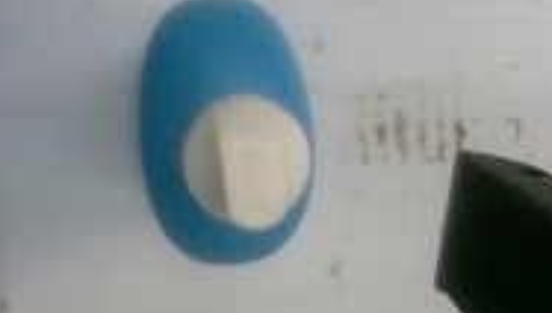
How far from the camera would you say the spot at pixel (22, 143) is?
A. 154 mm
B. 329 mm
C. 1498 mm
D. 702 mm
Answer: B. 329 mm
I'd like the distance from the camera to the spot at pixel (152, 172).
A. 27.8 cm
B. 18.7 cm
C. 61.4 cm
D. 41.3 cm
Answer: B. 18.7 cm
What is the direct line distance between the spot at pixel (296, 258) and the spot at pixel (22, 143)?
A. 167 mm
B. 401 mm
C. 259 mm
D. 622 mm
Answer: A. 167 mm
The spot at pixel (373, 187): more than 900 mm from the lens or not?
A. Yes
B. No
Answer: B. No
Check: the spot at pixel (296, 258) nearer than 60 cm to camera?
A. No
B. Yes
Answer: B. Yes
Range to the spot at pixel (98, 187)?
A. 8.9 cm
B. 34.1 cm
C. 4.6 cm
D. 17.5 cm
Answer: B. 34.1 cm
